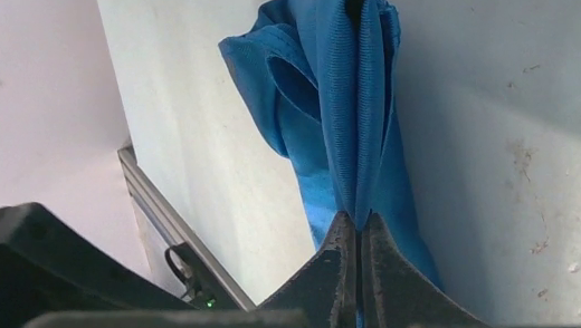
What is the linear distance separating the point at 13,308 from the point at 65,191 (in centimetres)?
55.3

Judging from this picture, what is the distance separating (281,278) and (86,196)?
44.9cm

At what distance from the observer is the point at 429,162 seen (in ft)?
0.620

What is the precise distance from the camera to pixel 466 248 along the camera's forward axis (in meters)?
0.188

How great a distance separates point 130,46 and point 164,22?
0.398 feet

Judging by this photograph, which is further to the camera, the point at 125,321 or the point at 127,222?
the point at 127,222

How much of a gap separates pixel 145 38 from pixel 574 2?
0.389 meters

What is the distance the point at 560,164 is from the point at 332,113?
0.075 meters

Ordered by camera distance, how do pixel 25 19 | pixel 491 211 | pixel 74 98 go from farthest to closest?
pixel 74 98, pixel 25 19, pixel 491 211

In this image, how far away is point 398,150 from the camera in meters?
0.196

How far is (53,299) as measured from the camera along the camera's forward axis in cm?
19.3

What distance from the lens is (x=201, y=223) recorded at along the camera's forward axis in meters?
0.505

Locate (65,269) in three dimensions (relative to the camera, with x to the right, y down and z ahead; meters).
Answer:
(-0.083, 0.039, 0.193)

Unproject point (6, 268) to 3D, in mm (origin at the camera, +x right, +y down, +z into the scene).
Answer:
(-99, 37, 187)

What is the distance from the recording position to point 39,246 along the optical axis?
191 millimetres

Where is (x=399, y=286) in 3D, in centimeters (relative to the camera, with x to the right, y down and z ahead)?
(2.0, 2.3, 8.7)

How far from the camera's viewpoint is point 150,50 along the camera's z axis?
0.446 m

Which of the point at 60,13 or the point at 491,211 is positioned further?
the point at 60,13

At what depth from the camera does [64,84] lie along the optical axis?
0.635 meters

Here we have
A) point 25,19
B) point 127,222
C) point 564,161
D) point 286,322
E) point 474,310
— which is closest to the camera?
point 286,322

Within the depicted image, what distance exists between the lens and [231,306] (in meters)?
0.475

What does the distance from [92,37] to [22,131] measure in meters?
0.141

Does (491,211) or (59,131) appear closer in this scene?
(491,211)
